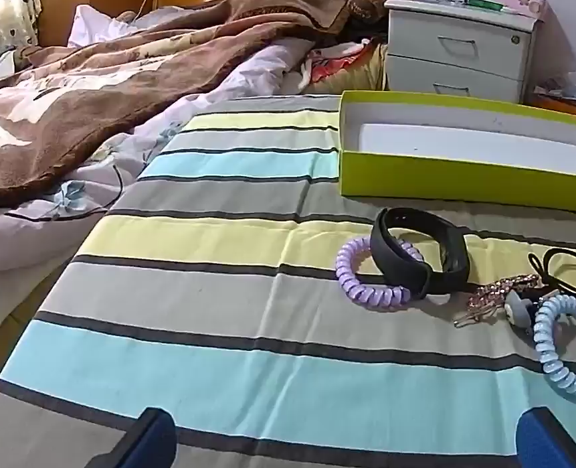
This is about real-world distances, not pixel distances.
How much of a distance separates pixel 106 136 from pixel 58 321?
435mm

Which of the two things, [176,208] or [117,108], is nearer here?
[176,208]

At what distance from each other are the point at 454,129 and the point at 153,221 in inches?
11.53

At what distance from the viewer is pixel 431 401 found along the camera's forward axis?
0.510 ft

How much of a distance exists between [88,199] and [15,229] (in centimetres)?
10.9

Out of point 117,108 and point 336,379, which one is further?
point 117,108

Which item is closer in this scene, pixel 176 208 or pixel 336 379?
pixel 336 379

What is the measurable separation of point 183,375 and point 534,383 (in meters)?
0.16

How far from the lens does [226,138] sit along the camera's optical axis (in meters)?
0.39

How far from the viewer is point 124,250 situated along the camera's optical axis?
0.26 metres

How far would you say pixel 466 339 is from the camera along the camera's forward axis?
0.18 meters

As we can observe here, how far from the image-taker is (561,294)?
0.17 m

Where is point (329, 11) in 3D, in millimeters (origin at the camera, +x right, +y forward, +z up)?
(103, 1132, 687)

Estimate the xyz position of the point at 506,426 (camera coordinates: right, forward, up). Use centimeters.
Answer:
(9.0, 13.9, -7.9)

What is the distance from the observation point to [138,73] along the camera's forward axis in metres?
0.95

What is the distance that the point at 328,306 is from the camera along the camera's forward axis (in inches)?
8.07

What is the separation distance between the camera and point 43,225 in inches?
17.95

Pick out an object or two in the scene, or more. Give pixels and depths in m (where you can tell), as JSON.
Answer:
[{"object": "open lime-green box", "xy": [492, 180], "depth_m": 0.260}, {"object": "white nightstand", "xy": [458, 49], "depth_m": 0.954}, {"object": "blue coil hair tie", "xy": [575, 344]}, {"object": "black wristband", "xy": [421, 250]}, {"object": "purple coil hair tie", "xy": [374, 277]}, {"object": "striped cloth", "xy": [284, 367], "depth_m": 0.177}]
